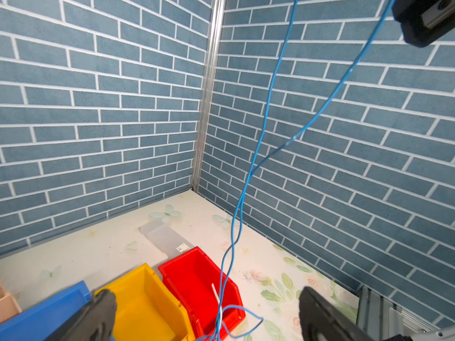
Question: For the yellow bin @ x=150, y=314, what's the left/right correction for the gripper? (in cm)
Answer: Something like 11.8 cm left.

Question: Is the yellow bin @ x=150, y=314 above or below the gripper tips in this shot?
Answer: In the shot, the yellow bin @ x=150, y=314 is below the gripper tips.

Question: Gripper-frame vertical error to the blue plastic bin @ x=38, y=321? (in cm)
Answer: Go 22.3 cm down.

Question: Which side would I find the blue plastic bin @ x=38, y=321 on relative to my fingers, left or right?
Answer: Left, I think.

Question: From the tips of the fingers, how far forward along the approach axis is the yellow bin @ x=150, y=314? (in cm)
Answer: About 18.5 cm along the axis.

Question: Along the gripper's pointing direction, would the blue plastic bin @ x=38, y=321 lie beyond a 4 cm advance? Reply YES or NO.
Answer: YES.

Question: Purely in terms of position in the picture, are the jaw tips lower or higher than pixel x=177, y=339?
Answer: In the picture, the jaw tips appear higher than pixel x=177, y=339.

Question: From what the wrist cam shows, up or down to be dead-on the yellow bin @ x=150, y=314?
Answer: It's down.

